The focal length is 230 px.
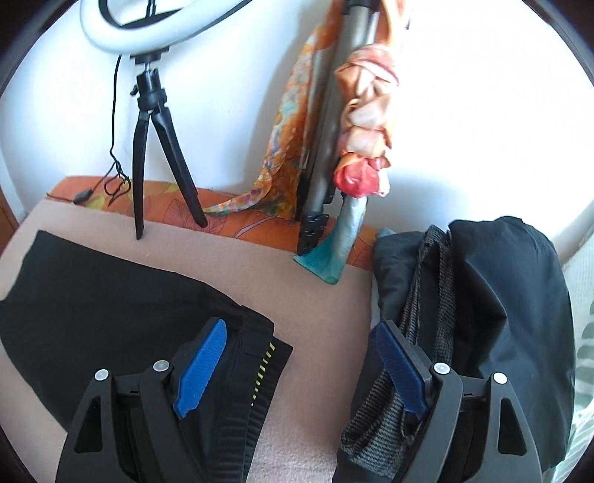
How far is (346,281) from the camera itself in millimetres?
266

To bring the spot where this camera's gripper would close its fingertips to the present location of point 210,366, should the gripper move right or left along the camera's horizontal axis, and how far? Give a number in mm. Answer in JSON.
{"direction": "left", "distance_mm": 39}

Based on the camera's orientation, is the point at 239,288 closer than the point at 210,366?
No

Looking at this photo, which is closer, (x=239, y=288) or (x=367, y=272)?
(x=239, y=288)

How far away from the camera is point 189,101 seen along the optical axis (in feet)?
0.754

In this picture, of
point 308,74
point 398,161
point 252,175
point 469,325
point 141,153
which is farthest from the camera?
point 252,175

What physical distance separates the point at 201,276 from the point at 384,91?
24.7 centimetres

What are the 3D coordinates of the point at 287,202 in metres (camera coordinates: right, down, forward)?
(-0.015, -0.078, 0.315)

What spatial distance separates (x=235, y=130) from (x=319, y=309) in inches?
9.76

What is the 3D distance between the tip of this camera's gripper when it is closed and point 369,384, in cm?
8.2

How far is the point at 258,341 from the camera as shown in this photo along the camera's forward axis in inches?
6.87

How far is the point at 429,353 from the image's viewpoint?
145 mm

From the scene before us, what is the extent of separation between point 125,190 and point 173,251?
0.701 ft

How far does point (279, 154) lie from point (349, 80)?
5.07 inches

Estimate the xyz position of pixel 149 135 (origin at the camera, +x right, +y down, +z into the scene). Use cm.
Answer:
(-24.0, -19.8, 27.4)

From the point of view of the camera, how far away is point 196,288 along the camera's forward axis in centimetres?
21.0

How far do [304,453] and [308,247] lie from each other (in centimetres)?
21.7

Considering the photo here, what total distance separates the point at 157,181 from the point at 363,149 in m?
0.368

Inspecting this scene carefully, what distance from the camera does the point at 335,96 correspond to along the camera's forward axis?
0.148 metres

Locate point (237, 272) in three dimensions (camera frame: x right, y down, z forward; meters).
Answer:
(-0.068, 0.016, 0.253)

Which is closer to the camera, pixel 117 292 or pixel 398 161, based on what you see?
pixel 117 292

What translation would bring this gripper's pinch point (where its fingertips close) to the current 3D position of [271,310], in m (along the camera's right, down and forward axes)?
(-0.029, 0.017, 0.102)

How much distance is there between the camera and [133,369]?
0.503 feet

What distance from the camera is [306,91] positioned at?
0.180 m

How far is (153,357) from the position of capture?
0.547 ft

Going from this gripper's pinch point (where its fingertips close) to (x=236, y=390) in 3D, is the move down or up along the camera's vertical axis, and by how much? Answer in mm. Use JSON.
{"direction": "down", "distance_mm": 72}

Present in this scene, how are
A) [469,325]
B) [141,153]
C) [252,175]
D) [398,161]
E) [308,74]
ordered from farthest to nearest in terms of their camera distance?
[252,175], [398,161], [141,153], [308,74], [469,325]
